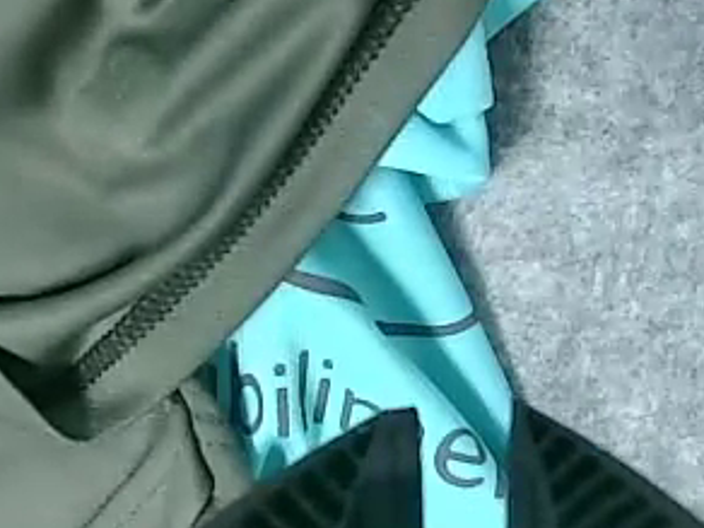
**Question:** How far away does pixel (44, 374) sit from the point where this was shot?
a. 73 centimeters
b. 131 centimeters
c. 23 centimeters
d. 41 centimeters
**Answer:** c.

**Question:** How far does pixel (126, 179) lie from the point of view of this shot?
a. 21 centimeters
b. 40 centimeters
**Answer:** a.

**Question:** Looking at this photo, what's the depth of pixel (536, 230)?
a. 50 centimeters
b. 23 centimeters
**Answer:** b.

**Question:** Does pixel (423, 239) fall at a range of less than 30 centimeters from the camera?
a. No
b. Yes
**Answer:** b.

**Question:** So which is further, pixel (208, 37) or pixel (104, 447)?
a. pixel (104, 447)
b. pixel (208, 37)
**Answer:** a.

